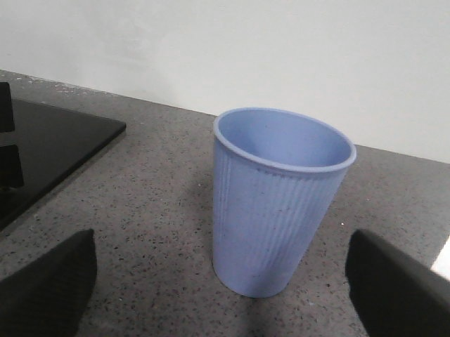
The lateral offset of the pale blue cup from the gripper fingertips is 2.4 cm to the right.
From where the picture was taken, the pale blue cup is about 16.7 cm away.
